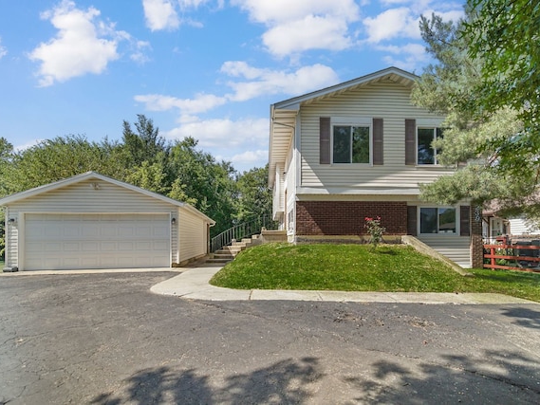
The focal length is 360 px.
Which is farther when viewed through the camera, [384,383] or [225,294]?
[225,294]

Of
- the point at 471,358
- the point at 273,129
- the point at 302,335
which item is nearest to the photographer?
the point at 471,358

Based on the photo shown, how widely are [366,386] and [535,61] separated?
11.5 ft

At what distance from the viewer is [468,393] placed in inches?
126

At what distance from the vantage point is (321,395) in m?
3.18

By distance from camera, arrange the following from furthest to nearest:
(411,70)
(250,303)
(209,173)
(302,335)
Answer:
(209,173)
(411,70)
(250,303)
(302,335)

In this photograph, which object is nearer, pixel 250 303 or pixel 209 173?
pixel 250 303

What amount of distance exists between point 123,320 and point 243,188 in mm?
34026

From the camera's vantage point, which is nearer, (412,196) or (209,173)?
(412,196)

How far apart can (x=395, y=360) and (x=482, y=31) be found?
378cm

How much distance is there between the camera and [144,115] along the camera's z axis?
33670 mm

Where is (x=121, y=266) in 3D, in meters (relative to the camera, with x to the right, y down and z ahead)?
(-6.00, 2.58, 14.74)

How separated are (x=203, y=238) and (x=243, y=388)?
20108 mm

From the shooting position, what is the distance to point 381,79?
42.4ft

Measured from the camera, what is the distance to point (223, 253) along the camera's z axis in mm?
17791

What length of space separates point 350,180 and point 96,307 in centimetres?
899

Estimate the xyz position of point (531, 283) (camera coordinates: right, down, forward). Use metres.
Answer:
(7.26, 2.23, 9.60)

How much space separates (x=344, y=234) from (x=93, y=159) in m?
19.8

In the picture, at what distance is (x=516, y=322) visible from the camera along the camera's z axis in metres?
5.61

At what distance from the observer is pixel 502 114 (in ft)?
26.7

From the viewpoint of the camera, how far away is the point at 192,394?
10.7 feet

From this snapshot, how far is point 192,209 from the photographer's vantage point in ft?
56.3

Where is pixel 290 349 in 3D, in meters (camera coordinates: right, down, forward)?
(0.26, 1.79, 4.33)
